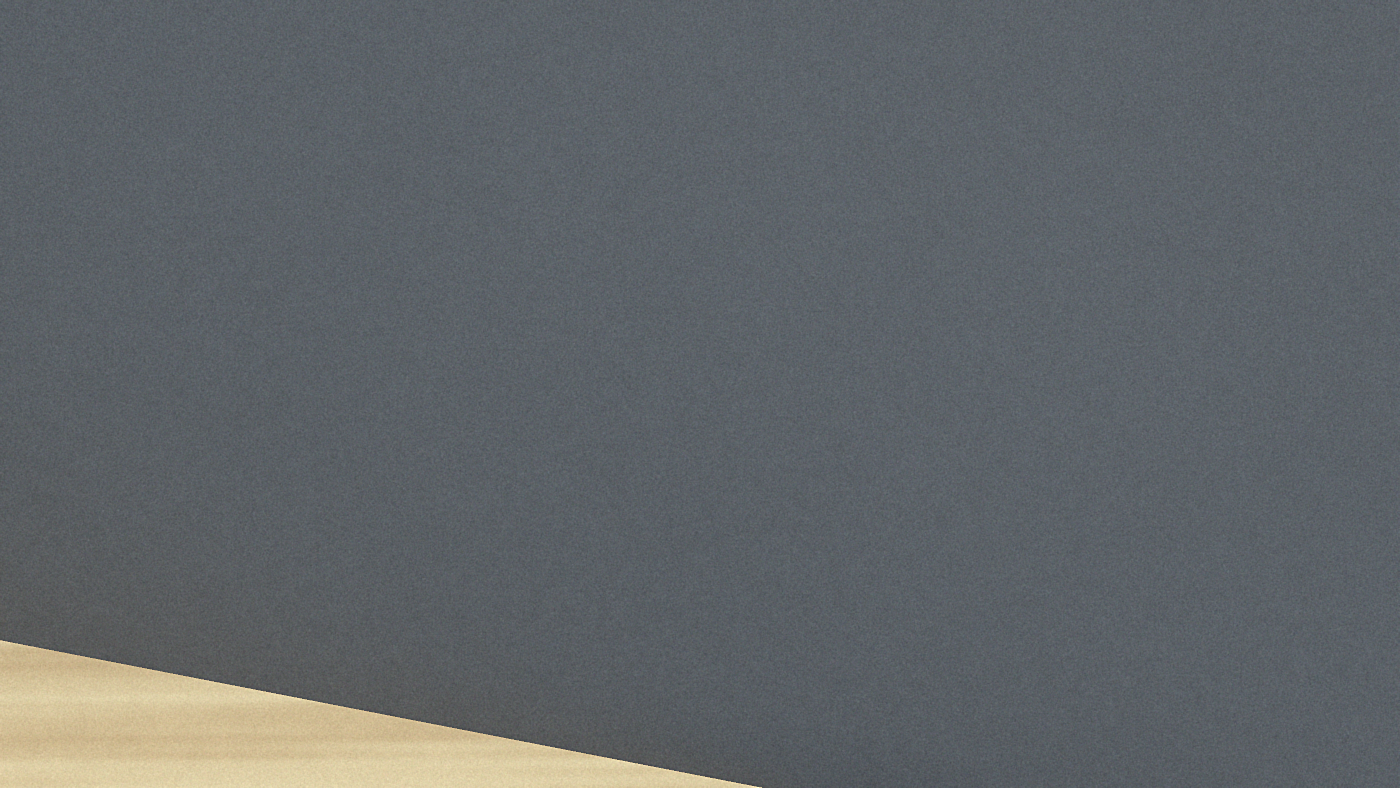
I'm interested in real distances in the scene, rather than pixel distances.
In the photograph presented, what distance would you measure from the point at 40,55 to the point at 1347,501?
157mm

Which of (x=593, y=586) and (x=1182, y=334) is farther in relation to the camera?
(x=593, y=586)

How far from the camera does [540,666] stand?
0.32 m

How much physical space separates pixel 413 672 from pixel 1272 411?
0.398 feet

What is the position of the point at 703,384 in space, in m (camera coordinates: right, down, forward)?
(0.000, -0.001, 0.288)

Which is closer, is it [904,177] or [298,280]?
[904,177]

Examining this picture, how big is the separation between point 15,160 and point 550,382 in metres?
0.07

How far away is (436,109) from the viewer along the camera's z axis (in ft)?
0.91

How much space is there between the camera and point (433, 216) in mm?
285

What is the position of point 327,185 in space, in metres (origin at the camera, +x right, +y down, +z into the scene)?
(-0.043, -0.024, 0.287)

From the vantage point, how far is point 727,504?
297mm

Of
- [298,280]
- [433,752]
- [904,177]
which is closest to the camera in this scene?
[904,177]

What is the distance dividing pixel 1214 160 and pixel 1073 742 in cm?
8.2

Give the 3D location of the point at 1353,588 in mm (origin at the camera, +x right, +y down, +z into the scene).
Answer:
(73, 22, 278)

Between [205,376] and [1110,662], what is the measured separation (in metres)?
0.12

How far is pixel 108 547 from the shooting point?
0.33 metres

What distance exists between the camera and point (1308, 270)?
25.7 centimetres

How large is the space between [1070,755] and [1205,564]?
3.5 cm

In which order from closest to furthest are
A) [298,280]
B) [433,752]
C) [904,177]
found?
1. [904,177]
2. [298,280]
3. [433,752]

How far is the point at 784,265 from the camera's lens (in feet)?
0.90

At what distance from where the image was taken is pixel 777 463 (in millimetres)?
291

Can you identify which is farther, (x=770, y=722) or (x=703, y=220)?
(x=770, y=722)

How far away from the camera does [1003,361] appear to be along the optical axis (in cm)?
27.4
